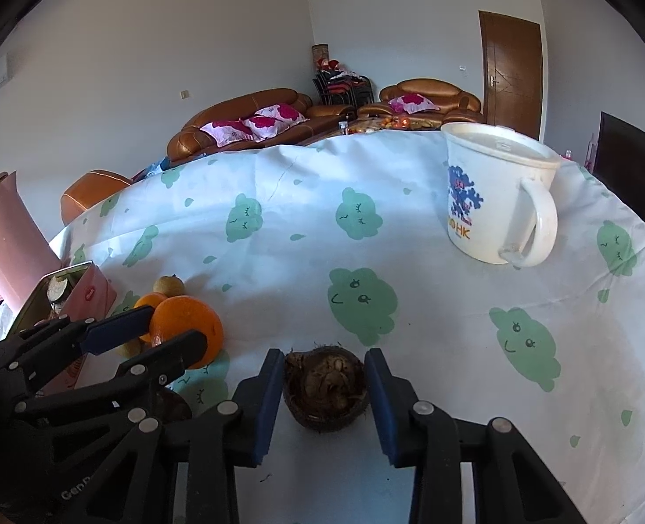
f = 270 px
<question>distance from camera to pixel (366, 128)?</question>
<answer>179.2 centimetres.</answer>
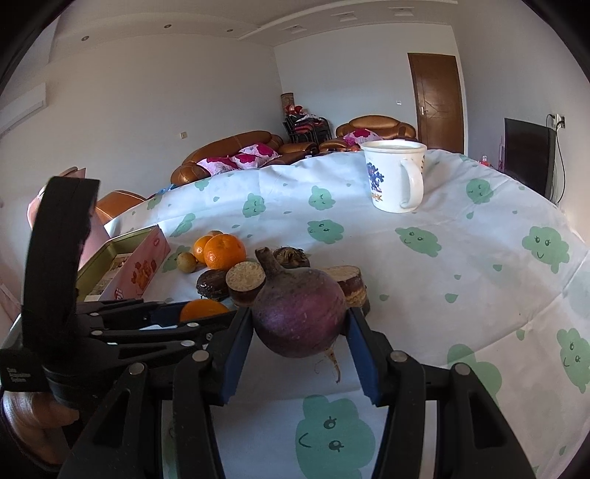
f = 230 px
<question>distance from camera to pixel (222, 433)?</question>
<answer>10.4 centimetres.</answer>
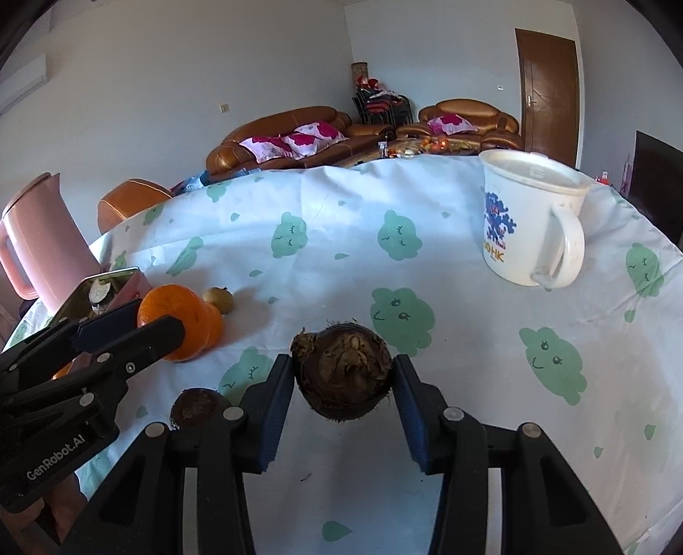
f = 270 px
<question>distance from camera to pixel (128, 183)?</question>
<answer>108.8 centimetres.</answer>
